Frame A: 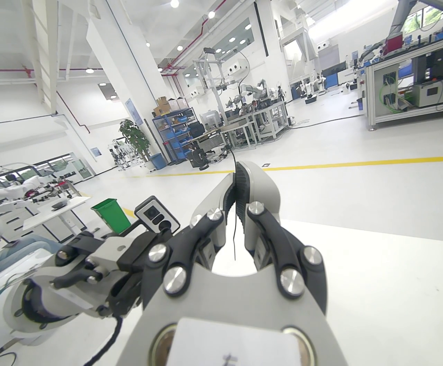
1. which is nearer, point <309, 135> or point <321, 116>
point <309, 135>
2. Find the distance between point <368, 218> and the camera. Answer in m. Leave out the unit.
1.13
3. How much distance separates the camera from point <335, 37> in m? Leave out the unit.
5.01
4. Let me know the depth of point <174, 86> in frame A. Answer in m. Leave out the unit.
6.62
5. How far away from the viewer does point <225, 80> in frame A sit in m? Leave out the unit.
4.53
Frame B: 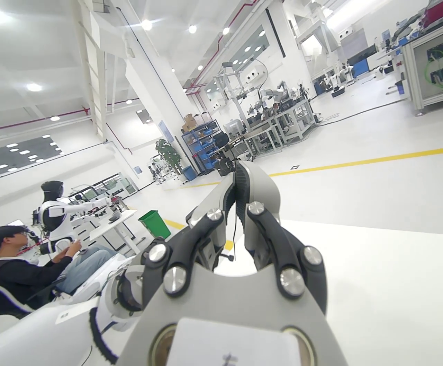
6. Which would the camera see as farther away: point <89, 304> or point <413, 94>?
point <413, 94>
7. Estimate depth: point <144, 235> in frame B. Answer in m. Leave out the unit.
2.86
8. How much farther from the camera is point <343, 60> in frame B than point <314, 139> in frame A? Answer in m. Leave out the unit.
2.29
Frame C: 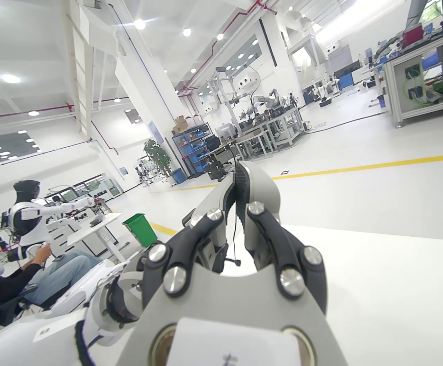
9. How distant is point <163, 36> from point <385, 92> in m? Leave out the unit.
5.85
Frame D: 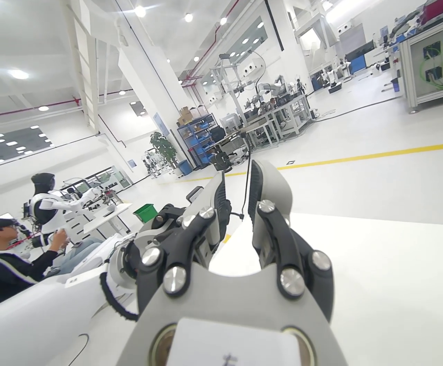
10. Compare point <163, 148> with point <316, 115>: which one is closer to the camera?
point <316, 115>
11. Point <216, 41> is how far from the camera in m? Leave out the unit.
6.02
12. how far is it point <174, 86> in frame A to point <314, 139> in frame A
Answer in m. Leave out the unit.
6.32
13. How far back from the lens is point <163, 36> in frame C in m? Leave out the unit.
4.73
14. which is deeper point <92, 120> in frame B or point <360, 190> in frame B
point <92, 120> in frame B
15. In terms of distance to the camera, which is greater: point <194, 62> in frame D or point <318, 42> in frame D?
point <194, 62> in frame D
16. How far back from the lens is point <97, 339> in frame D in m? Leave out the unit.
1.24
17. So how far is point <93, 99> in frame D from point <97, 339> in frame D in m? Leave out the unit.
6.83
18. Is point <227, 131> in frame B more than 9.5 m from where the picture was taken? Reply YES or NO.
NO
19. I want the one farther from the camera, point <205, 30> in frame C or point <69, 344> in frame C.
point <205, 30> in frame C
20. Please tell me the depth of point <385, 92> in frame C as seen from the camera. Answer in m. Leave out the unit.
2.32
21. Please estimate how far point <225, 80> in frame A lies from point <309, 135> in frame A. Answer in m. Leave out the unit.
2.96
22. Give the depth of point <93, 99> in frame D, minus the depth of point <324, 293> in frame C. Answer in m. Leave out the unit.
5.31
